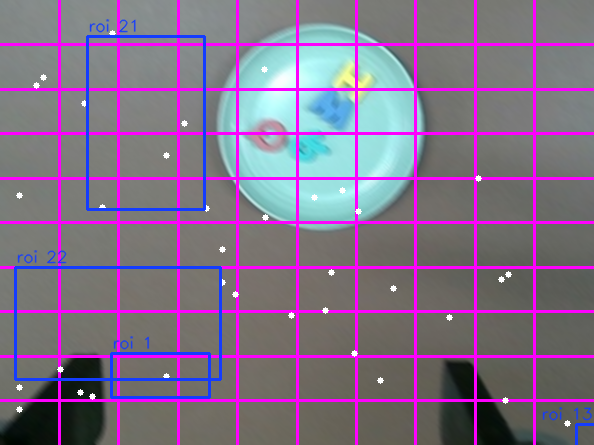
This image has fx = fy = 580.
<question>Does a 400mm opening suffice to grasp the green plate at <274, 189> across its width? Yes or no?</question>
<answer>Yes.</answer>
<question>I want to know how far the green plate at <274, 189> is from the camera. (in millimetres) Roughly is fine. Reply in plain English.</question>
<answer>In this image, the depth of the green plate at <274, 189> is roughly 593mm.</answer>
